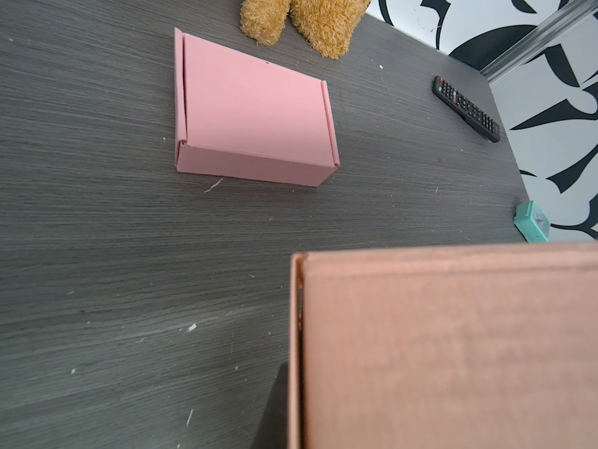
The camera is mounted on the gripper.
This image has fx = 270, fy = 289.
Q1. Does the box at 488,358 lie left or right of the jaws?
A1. Right.

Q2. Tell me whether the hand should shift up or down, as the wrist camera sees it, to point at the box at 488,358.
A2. Up.

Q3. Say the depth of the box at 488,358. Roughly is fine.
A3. 2 in.

